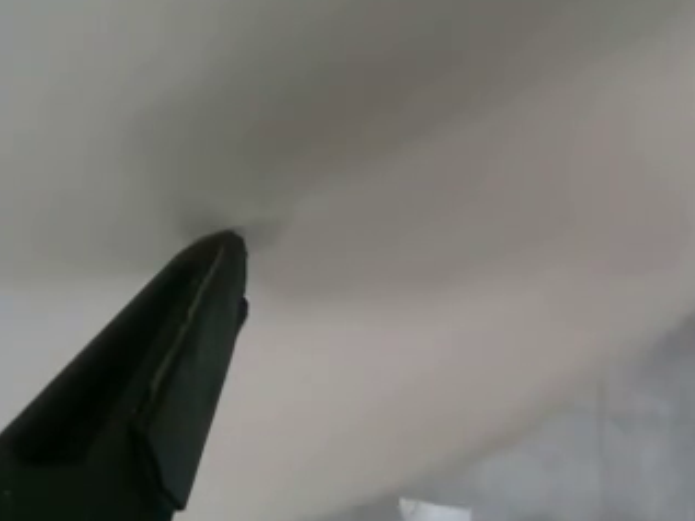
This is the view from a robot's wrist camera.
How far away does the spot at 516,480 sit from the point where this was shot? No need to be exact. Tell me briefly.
It's about 665 millimeters away.

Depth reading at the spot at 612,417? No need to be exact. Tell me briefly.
606 millimeters, roughly.

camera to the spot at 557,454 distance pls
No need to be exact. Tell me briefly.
Maybe 637 millimeters.

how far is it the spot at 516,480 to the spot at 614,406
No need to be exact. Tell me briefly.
About 125 millimeters, straight-line.

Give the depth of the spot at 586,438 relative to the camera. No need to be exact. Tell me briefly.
It's roughly 620 millimeters from the lens.

